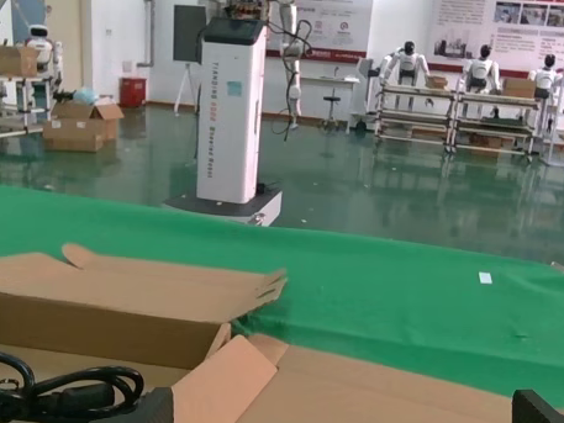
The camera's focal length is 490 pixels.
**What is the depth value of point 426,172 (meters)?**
4.738 m

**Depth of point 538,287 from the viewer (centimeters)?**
66.1 cm

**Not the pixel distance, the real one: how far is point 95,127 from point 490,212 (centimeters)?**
373.9 cm

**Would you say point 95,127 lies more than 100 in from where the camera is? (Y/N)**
Y

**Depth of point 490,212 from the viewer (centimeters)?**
366.1 cm

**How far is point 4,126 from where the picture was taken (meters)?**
5.022 m

